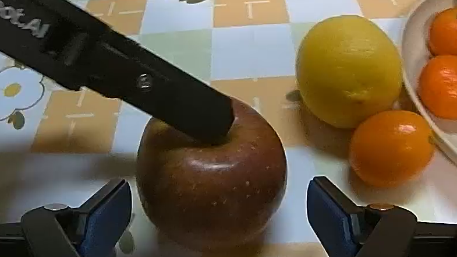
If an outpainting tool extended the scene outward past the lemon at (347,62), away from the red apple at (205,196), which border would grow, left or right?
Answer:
Right.
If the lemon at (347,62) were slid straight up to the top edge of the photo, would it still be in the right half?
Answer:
Yes.
